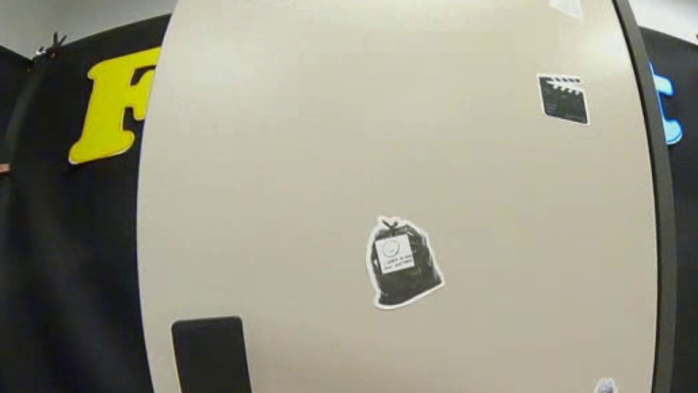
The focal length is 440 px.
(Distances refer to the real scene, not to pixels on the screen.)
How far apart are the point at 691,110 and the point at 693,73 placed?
13.4cm

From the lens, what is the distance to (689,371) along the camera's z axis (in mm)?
688

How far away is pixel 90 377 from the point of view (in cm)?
64.3

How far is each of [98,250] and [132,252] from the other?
7.7 cm

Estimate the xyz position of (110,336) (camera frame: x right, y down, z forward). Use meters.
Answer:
(-0.438, 0.243, 0.680)

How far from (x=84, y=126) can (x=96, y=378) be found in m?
0.559

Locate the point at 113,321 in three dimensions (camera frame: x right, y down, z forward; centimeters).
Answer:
(-43.2, 21.6, 69.1)

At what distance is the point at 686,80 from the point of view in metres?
0.845

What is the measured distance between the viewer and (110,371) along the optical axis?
655 millimetres

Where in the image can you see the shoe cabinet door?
[400, 152]

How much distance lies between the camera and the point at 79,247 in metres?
0.728

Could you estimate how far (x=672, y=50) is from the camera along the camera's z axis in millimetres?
868

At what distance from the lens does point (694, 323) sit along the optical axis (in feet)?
2.344

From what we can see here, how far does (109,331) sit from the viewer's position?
26.91 inches
